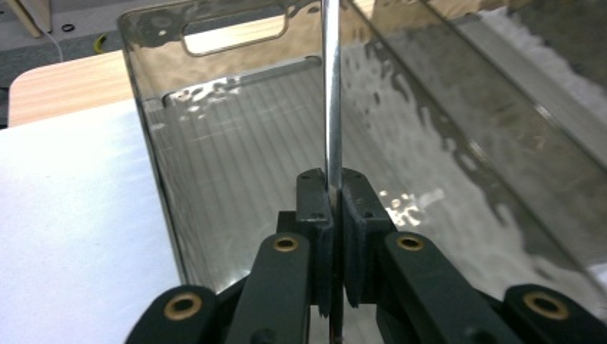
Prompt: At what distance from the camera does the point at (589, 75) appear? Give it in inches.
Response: It's 10.8 inches away.

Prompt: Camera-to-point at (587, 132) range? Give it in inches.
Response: Approximately 10.6 inches.

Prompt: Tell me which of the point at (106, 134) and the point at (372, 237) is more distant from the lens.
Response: It's the point at (106, 134).

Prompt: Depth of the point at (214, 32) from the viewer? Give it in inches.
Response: About 9.3 inches from the camera.

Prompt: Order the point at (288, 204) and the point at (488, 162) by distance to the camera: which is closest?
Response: The point at (488, 162) is closest.

